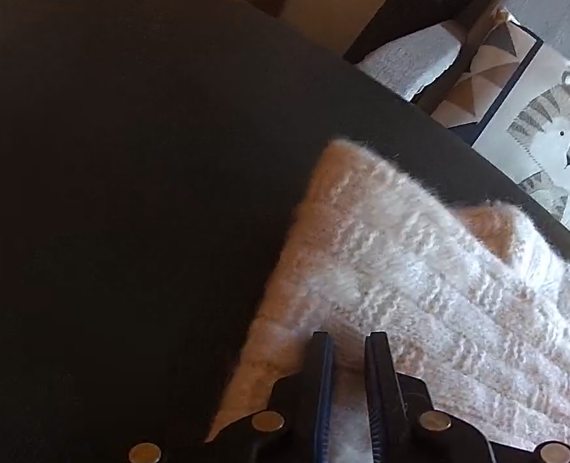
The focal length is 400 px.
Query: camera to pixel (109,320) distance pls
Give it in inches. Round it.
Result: Depth: 5 inches.
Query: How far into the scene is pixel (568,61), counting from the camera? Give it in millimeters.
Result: 555 millimeters, roughly.
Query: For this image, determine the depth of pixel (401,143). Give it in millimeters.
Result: Roughly 267 millimeters from the viewpoint.
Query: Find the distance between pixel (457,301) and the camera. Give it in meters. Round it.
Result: 0.14 meters.
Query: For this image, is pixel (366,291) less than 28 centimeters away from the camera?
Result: Yes.
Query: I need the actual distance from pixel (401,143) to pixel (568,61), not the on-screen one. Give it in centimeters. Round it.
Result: approx 59 centimeters
